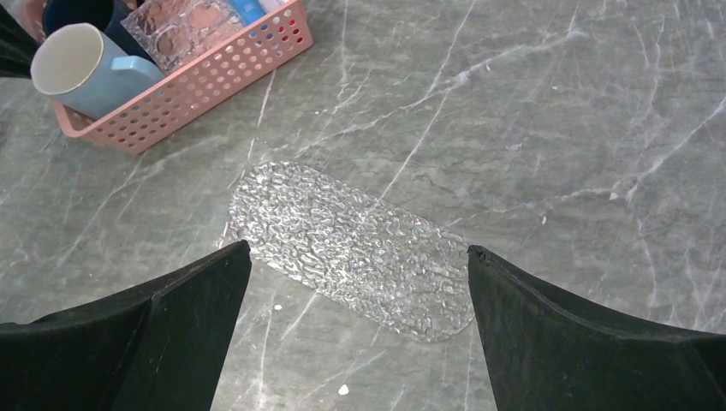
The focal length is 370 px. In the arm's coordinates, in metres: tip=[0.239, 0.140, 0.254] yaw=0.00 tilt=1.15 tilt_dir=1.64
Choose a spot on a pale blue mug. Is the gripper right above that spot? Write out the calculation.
Pale blue mug: pixel (86, 74)
Going straight down, the gripper lands at: (403, 286)
Gap right in the picture: about -0.297 m
Gap up in the picture: about 0.200 m
Picture right, in the arm's axes = (cos(yaw), sin(yaw)) = (cos(0.00), sin(0.00)) = (1.000, 0.000)
Picture up, in the arm's axes = (-sin(yaw), cos(yaw)) = (0.000, 1.000)
Move = gap right * picture right + gap up * picture up = -0.297 * (1.000, 0.000) + 0.200 * (0.000, 1.000) = (-0.297, 0.200) m
Goal = tip + move = (0.239, 0.140) + (-0.297, 0.200) = (-0.058, 0.340) m
Distance to move = sqrt((-0.297)^2 + 0.200^2) = 0.358 m
Lined up (within 0.02 m)? 0.358 >= 0.02, so no
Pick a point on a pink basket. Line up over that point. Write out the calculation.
Pink basket: pixel (276, 38)
Going straight down, the gripper lands at: (403, 286)
Gap right in the picture: about -0.133 m
Gap up in the picture: about 0.274 m
Picture right, in the arm's axes = (cos(yaw), sin(yaw)) = (cos(0.00), sin(0.00)) = (1.000, 0.000)
Picture up, in the arm's axes = (-sin(yaw), cos(yaw)) = (0.000, 1.000)
Move = gap right * picture right + gap up * picture up = -0.133 * (1.000, 0.000) + 0.274 * (0.000, 1.000) = (-0.133, 0.274) m
Goal = tip + move = (0.239, 0.140) + (-0.133, 0.274) = (0.106, 0.414) m
Distance to move = sqrt((-0.133)^2 + 0.274^2) = 0.305 m
Lined up before the move (within 0.02 m)? 0.305 >= 0.02, so no
